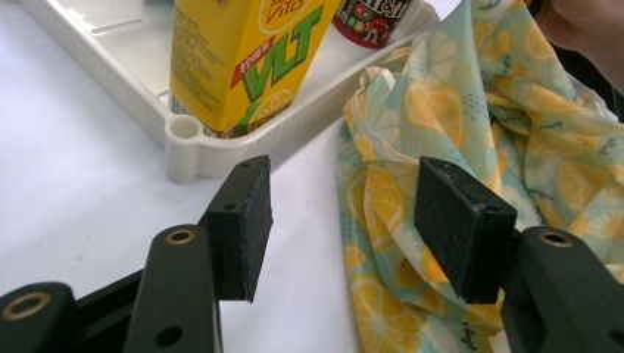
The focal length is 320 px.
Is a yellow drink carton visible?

Yes

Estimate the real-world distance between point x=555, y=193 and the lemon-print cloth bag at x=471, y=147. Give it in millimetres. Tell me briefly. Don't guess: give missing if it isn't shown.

They're about 161 millimetres apart.

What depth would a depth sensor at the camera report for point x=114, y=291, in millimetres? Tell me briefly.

65 millimetres or so.

